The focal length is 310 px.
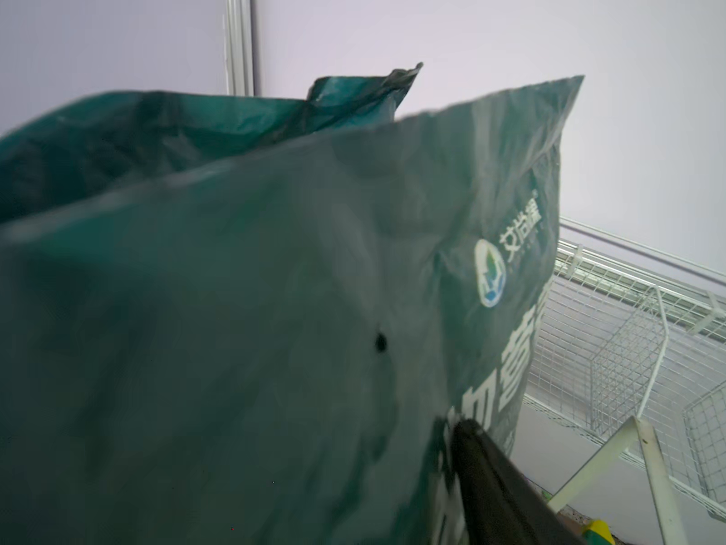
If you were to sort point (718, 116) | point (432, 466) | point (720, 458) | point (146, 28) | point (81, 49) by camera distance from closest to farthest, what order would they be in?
point (432, 466) < point (718, 116) < point (720, 458) < point (81, 49) < point (146, 28)

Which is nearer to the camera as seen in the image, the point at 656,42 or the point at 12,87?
the point at 656,42

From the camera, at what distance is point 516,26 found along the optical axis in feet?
1.036

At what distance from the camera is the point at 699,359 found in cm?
34.8

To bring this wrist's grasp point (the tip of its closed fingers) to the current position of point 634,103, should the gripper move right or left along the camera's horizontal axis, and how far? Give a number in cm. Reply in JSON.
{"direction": "right", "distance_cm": 26.0}

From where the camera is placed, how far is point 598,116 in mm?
307

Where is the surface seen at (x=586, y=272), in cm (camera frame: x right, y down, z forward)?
(26.1, -0.1, 35.7)

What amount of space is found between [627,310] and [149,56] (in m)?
0.693

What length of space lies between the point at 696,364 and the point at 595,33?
356 mm

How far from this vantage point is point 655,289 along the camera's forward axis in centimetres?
31.6

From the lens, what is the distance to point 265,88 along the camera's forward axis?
1.749 feet

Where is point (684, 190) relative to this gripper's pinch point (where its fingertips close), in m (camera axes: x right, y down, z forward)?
(0.310, -0.123, 0.196)

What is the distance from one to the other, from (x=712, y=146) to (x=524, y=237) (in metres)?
0.321

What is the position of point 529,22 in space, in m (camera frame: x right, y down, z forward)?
(0.172, -0.241, 0.309)

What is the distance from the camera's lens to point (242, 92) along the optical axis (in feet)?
1.743

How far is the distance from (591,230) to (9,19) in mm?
657

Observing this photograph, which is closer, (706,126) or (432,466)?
(432,466)

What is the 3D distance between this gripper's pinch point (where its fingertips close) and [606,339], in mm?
437

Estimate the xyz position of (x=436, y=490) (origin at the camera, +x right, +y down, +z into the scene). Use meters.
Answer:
(0.019, 0.052, 0.079)

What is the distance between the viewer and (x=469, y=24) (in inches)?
13.28

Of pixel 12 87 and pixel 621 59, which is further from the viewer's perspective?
pixel 12 87

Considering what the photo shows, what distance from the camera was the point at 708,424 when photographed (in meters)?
0.331

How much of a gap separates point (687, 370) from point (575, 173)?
10.12 inches

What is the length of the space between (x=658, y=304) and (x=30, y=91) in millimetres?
717

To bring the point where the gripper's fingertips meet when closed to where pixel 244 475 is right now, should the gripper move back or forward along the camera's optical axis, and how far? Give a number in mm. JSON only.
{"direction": "back", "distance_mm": 42}

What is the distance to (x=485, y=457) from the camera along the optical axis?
2.83 inches

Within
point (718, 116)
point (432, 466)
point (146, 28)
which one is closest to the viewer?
point (432, 466)
